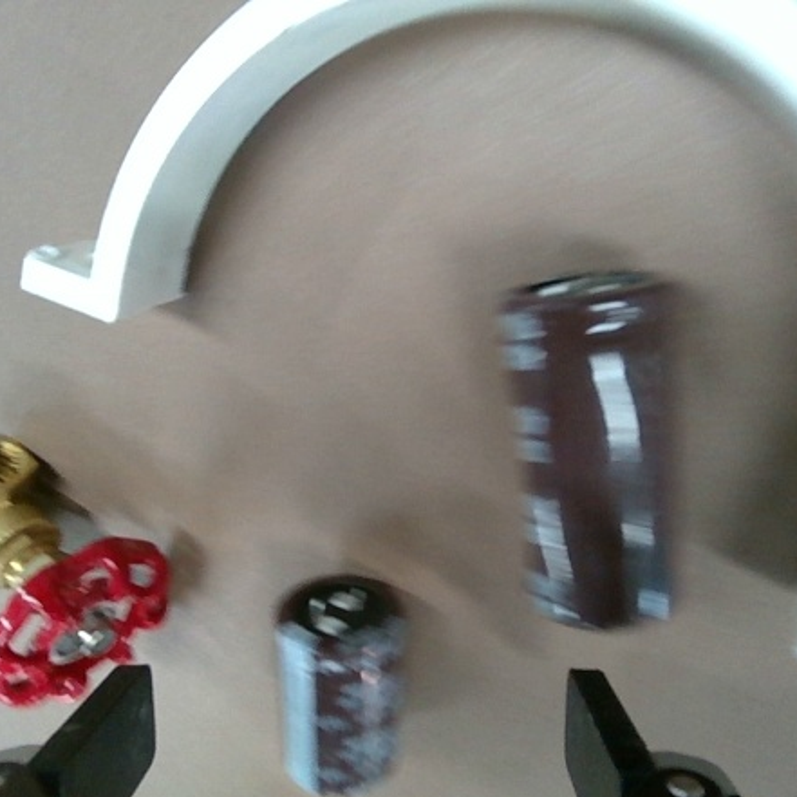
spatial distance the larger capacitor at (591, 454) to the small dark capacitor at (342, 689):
8.1 cm.
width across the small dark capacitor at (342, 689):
3.0 cm.
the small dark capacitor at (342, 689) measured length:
5.2 cm.
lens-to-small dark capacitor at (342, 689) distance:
15.9 cm.
